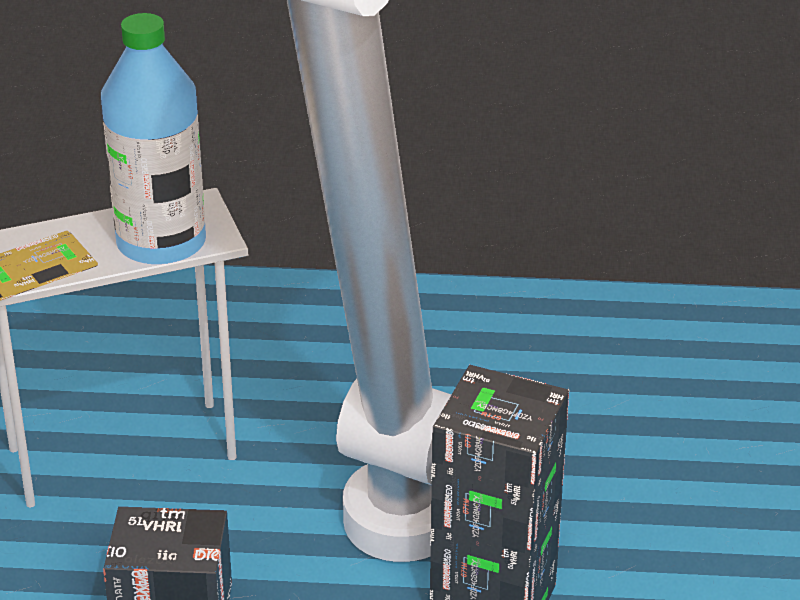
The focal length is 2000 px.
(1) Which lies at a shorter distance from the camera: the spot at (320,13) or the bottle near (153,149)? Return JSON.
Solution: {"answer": "spot at (320,13)"}
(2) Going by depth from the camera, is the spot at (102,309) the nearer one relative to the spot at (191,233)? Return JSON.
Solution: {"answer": false}
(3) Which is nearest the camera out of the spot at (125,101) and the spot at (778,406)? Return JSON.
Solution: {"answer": "spot at (125,101)"}
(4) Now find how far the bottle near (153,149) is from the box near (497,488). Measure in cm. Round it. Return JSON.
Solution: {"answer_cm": 35}
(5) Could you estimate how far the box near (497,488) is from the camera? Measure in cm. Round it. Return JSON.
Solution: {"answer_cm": 140}
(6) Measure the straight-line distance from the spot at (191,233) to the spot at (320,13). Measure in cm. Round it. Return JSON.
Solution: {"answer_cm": 36}
